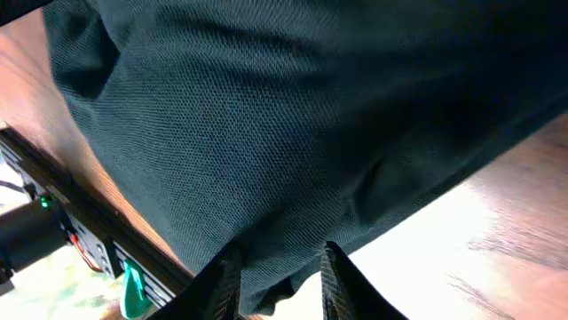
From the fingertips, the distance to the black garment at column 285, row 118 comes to 49 mm.
